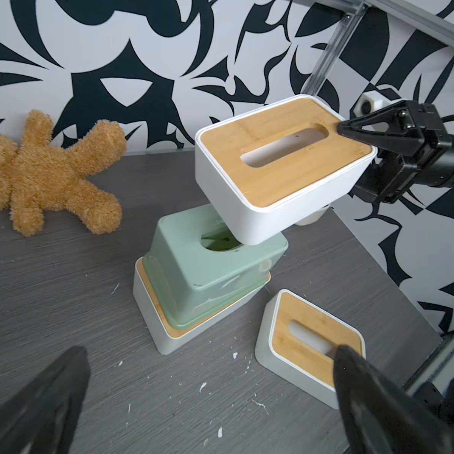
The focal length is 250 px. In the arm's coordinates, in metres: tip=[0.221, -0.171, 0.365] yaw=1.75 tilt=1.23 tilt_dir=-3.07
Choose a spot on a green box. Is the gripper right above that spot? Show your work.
Green box: at (203, 270)
Where the gripper would land: (131, 438)
Gap right in the image ≈ 0.044 m
Gap up in the image ≈ 0.135 m
Image right, in the arm's axes = (cos(yaw), sin(yaw)) = (cos(1.75), sin(1.75)) = (-0.178, 0.984)
Image up, in the arm's axes = (-sin(yaw), cos(yaw)) = (-0.984, -0.178)
Move = gap right × image right + gap up × image up = 0.044 × (-0.178, 0.984) + 0.135 × (-0.984, -0.178) = (-0.141, 0.019) m
Goal = tip + move = (0.221, -0.171) + (-0.141, 0.019) = (0.080, -0.152) m
Length of the move = √((-0.141)² + 0.019²) = 0.142 m
Lined up (within 0.02 m)? 0.142 ≥ 0.02, so no
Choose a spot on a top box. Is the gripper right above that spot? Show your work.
Top box: at (277, 164)
Where the gripper would land: (131, 438)
Gap right in the image ≈ 0.084 m
Gap up in the image ≈ 0.182 m
Image right, in the arm's axes = (cos(yaw), sin(yaw)) = (cos(1.75), sin(1.75)) = (-0.178, 0.984)
Image up, in the arm's axes = (-sin(yaw), cos(yaw)) = (-0.984, -0.178)
Move = gap right × image right + gap up × image up = 0.084 × (-0.178, 0.984) + 0.182 × (-0.984, -0.178) = (-0.194, 0.050) m
Goal = tip + move = (0.221, -0.171) + (-0.194, 0.050) = (0.027, -0.121) m
Length of the move = √((-0.194)² + 0.050²) = 0.200 m
Lined up (within 0.02 m)? 0.200 ≥ 0.02, so no
